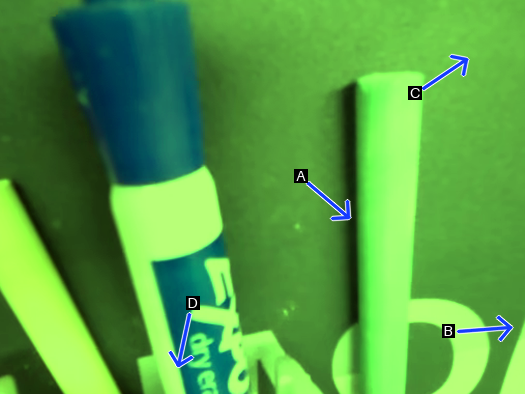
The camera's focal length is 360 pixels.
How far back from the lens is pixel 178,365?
6 centimetres

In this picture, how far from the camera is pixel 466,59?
6 centimetres

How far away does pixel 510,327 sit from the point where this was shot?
9 centimetres

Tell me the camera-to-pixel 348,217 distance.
7 centimetres

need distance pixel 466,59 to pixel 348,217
3 centimetres

